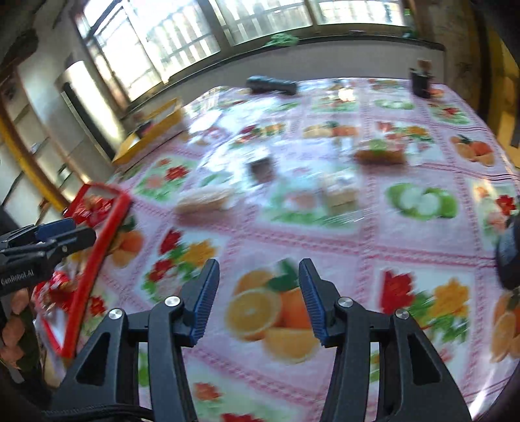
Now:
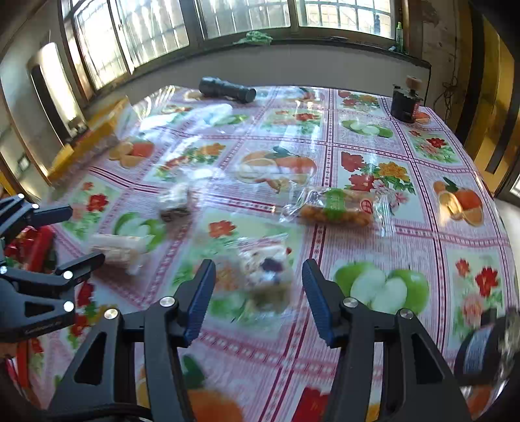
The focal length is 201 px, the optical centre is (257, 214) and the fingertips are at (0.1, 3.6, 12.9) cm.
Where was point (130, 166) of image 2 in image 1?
[203, 145]
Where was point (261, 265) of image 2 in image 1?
[337, 180]
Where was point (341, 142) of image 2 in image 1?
[374, 115]
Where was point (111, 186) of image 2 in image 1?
[189, 159]
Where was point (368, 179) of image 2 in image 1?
[398, 136]
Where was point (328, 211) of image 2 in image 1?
[373, 151]
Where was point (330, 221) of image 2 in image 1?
[376, 159]
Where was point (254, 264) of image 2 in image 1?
[332, 180]
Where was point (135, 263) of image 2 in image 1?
[231, 200]
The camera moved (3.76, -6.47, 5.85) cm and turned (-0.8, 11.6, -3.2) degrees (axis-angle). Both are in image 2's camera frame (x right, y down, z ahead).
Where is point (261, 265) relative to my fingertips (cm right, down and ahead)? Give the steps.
In image 1: (337, 180)
Lens distortion: small
Without the rotation = (337, 180) rotated by (0.8, -11.6, 3.2) degrees = (295, 182)
Parallax in y = 182 - 265 = -83 px
Pixels from centre = 182 - 214 = -32 px
Depth = (focal length * move down - pixels from centre * move ahead) / parallax = (201 * (-6.47) - (-32) * 5.85) / (-83) = (-1300.47 - (-187.2)) / (-83) = -1113.27 / (-83) = 13.4 cm
Right of the camera = (x - centre x) * depth / focal length = (261 - 257) * 13.4 / 201 = 0.3 cm
Down from the camera = (y - centre y) * depth / focal length = (265 - 214) * 13.4 / 201 = 3.4 cm
Offset = (right, down, depth) - fingertips = (0.3, 3.4, 13.4) - (0.1, 3.6, 12.9) = (0.2, -0.2, 0.5) cm
Between the fingers? yes
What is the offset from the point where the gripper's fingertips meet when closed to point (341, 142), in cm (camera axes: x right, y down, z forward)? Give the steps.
In image 1: (374, 115)
Lens distortion: too large to triangulate
Estimated depth ~ 23.8 cm
Right of the camera ~ 11.1 cm
Down from the camera ~ -9.5 cm
Offset = (right, down, depth) - fingertips = (11.1, -9.5, 23.8) - (0.1, 3.6, 12.9) = (11.0, -13.1, 10.9) cm
Between the fingers? no
